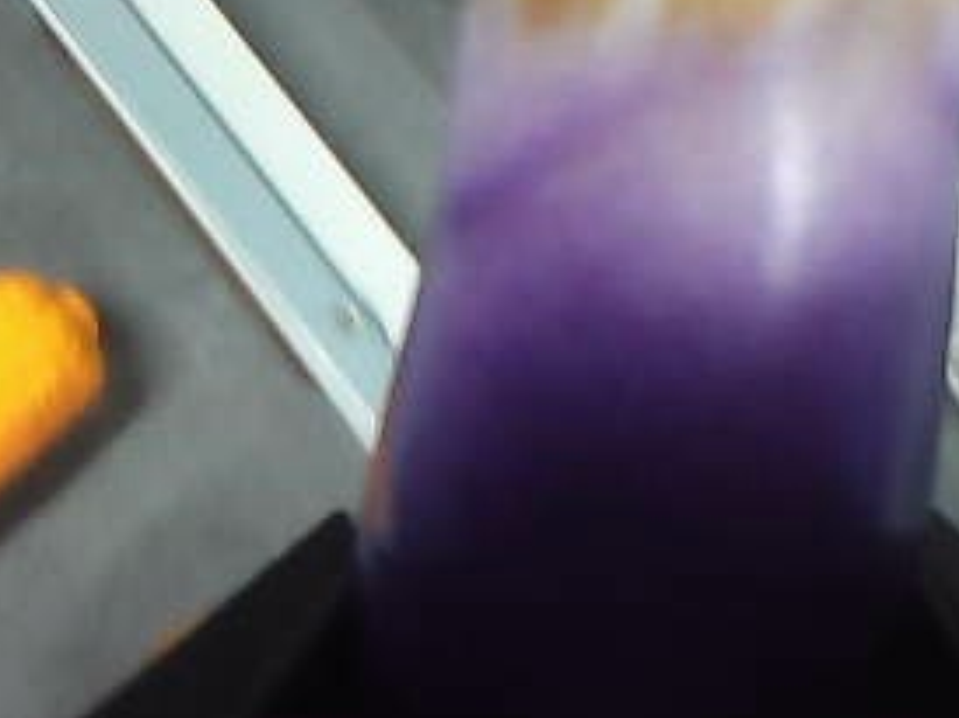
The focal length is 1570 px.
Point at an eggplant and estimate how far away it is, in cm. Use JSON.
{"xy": [645, 506], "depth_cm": 8.8}
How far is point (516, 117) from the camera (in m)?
0.091
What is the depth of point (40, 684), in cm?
39.9
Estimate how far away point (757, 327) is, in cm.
8.7
